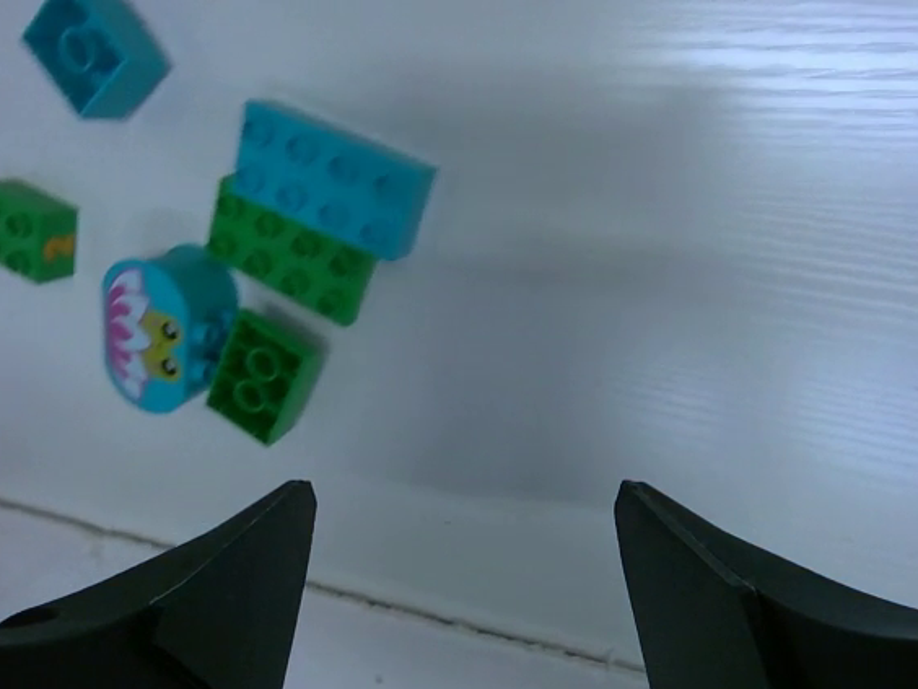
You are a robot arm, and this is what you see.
Counting objects from the left edge of the photo, would the dark green brick at pixel 25,227 be counted before the small teal brick at pixel 357,191?
yes
If you reflected this image in a mirror held along its bottom edge, would the reflection show the small teal brick at pixel 357,191 to the left or right of the dark green brick at pixel 25,227?
right
If something struck the long green brick at pixel 298,261 on its right as seen in the photo, would the long green brick at pixel 298,261 move toward the middle or the edge of the frame?
the edge
